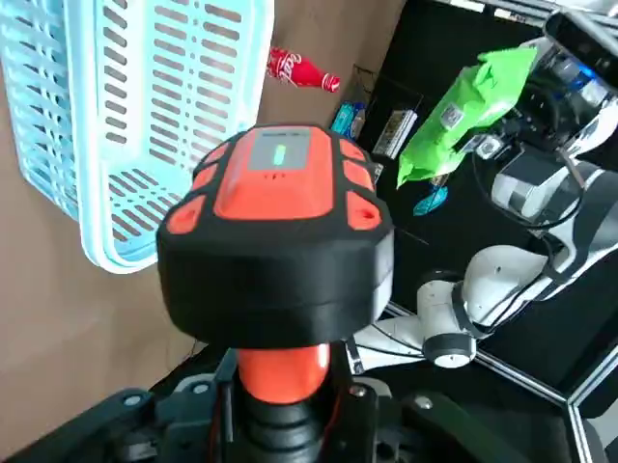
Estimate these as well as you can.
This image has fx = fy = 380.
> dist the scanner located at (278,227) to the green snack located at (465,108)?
~0.275 m
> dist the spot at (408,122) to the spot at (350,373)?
~1.135 m
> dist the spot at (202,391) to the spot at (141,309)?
~0.734 m
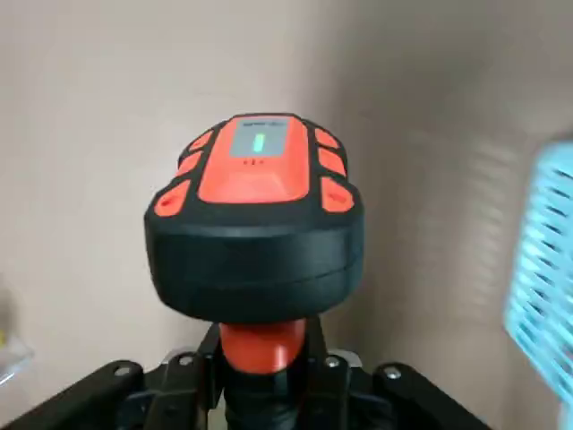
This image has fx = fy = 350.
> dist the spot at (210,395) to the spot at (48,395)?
~0.598 m
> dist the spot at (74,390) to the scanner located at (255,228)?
~0.068 m
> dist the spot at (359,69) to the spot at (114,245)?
~0.372 m
